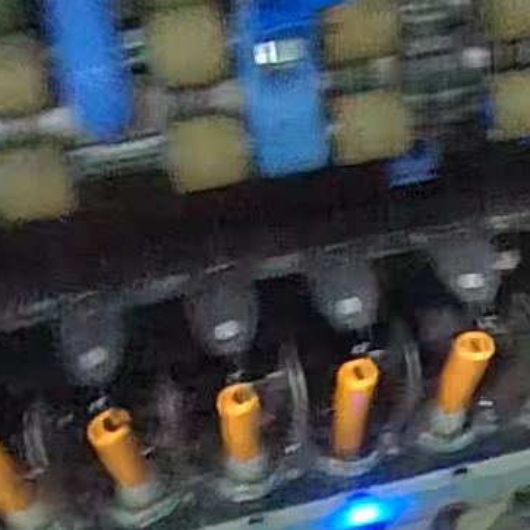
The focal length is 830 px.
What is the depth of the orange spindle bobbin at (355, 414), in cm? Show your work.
Endpoints: (360, 357), (346, 459)
True span ≈ 6.3 cm
Span in pixels = √((360 - 346)² + (459 - 357)²) = 103 px
Distance = focal length × true span / span in pixels = 830 × 6.3 / 103 = 50.8 cm
